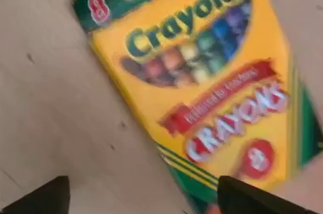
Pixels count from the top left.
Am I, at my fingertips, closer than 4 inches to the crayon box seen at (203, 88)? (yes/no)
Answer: yes
